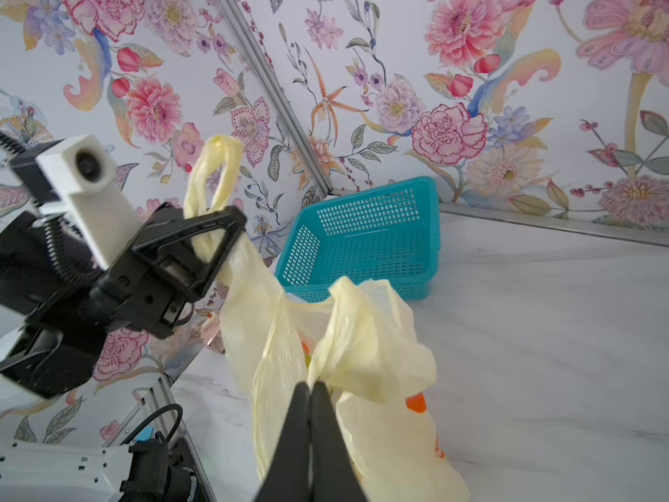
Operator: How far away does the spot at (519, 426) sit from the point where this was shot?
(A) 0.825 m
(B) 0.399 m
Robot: B
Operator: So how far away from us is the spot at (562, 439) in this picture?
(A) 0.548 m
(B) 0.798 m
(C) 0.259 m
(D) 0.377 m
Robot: D
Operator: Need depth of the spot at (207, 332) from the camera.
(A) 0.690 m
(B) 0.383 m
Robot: A
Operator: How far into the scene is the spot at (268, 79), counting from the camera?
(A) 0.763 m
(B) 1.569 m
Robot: A
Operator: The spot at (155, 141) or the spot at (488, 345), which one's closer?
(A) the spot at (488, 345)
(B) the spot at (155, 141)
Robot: A
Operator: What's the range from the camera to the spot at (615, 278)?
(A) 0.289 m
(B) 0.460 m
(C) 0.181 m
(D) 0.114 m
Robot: B
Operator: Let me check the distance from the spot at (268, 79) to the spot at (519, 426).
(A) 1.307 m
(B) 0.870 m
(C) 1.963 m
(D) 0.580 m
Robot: B
